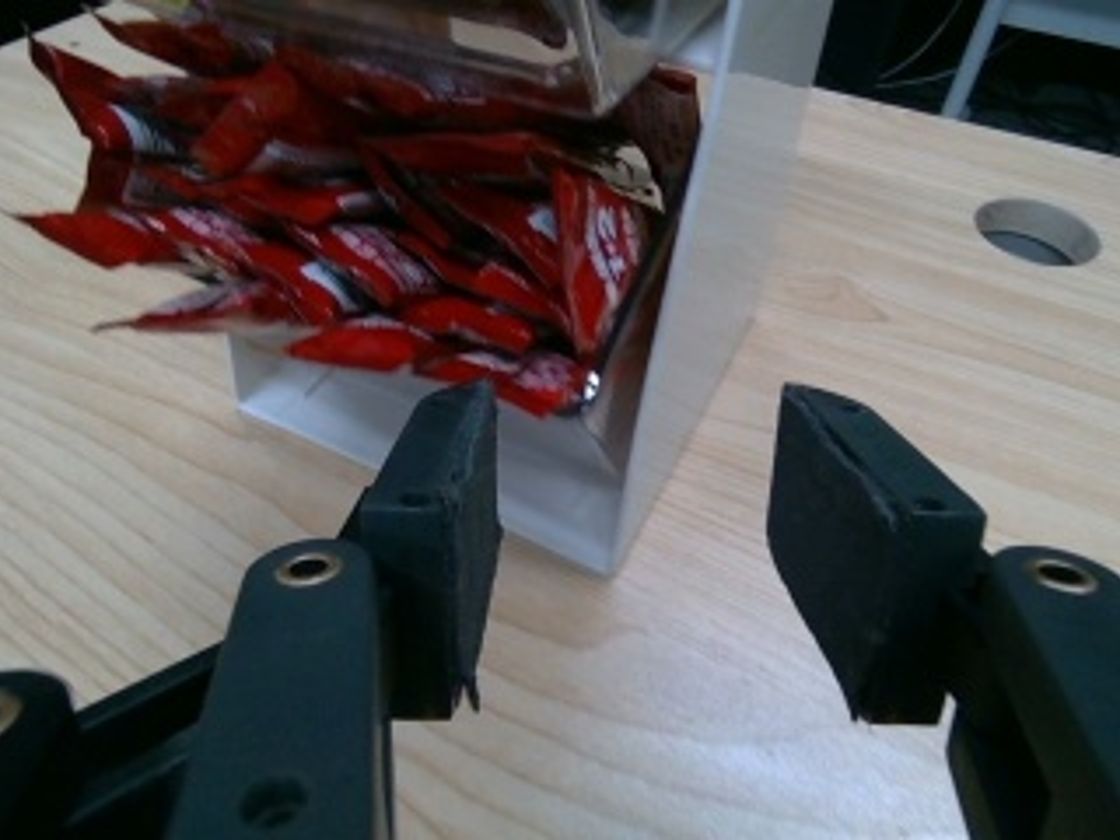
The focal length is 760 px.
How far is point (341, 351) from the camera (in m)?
0.134
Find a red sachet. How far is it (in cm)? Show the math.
Position in the image: (603, 222)
Opposite edges: (597, 180), (611, 326)
Apparent span = sqrt((611 - 597)**2 + (326 - 180)**2) = 147 px
Actual span ~ 2.6 cm
Depth = focal length * actual span / apparent span = 760 * 2.6 / 147 = 13.4 cm
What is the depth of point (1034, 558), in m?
0.070
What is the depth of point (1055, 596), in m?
0.066
